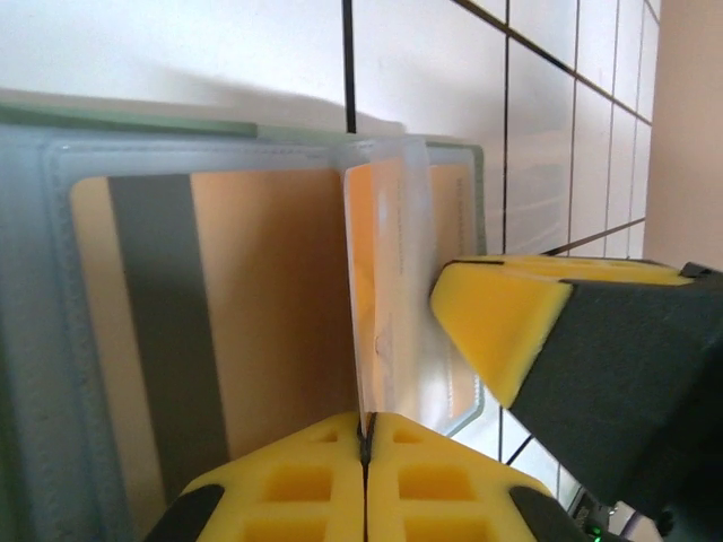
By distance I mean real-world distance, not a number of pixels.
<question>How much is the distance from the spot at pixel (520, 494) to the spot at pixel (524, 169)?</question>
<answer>Just about 174 millimeters.</answer>
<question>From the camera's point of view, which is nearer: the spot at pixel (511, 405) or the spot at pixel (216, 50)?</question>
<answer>Pretty sure it's the spot at pixel (216, 50).</answer>
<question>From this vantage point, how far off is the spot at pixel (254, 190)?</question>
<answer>85 millimeters from the camera.</answer>
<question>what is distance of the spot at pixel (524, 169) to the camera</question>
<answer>208 millimeters from the camera.</answer>
